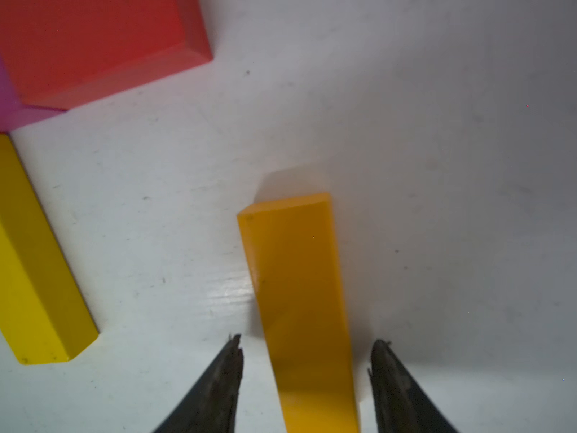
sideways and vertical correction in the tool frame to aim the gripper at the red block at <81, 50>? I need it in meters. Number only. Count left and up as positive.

[+0.067, +0.096]

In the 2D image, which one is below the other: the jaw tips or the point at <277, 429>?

the point at <277, 429>

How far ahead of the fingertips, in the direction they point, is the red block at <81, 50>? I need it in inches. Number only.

0.7

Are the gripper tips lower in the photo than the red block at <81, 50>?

yes

